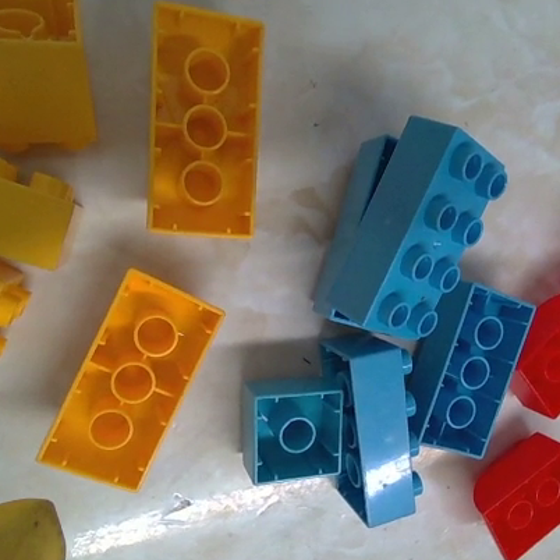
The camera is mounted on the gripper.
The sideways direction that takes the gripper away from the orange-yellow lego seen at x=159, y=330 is right.
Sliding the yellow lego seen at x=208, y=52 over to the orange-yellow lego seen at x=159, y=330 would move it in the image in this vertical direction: down.
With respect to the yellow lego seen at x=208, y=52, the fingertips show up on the right side of the frame.
